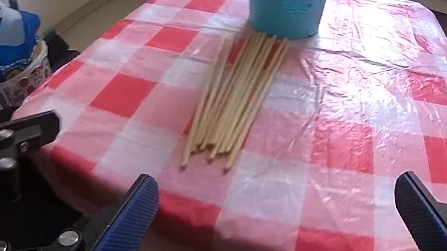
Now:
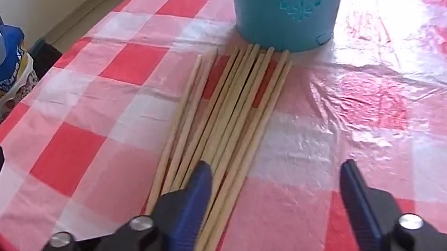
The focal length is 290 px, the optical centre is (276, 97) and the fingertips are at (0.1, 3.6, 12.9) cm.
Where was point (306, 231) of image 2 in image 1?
[300, 137]
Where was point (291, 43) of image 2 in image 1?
[289, 33]
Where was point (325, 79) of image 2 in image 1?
[312, 56]
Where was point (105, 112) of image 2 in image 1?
[154, 67]
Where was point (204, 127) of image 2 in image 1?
[230, 79]
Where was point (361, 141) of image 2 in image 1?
[335, 92]
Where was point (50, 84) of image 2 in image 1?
[102, 48]
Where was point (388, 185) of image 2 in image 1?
[352, 117]
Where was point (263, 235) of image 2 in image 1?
[272, 137]
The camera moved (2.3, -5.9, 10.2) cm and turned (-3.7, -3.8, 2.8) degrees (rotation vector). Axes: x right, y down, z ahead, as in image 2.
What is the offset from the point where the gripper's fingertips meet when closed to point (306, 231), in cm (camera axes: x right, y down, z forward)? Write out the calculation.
Match in image 1: (300, 137)
Lens distortion: too large to triangulate
Depth: about 15.1 cm
Right of the camera: about 1.7 cm
Down from the camera: about 7.6 cm
From the fingertips = (right, down, depth) - fingertips = (1.7, 7.6, 15.1) - (0.1, 3.6, 12.9) = (1.6, 4.0, 2.2) cm
Is that point where the fingertips would close? no
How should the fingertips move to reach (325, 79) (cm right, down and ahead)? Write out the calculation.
Match in image 1: (312, 56)
Lens distortion: small
Corrected for the turn = (312, 56) rotated by (3.7, 3.8, -2.8) degrees = (330, 34)
Parallax in y = 34 - 79 = -45 px
Pixels from centre = 34 - 97 = -63 px
Depth = (focal length * move down - pixels from centre * move ahead) / parallax = (290 * (-5.9) - (-63) * 10.2) / (-45) = (-1711 - (-642.6)) / (-45) = -1068.4 / (-45) = 23.7 cm
Right of the camera = (x - centre x) * depth / focal length = (325 - 276) * 23.7 / 290 = 4.0 cm
Down from the camera = (y - centre y) * depth / focal length = (79 - 97) * 23.7 / 290 = -1.5 cm
From the fingertips = (right, down, depth) - fingertips = (4.0, -1.5, 23.7) - (0.1, 3.6, 12.9) = (3.9, -5.1, 10.8) cm
Is that point where the fingertips would close? no
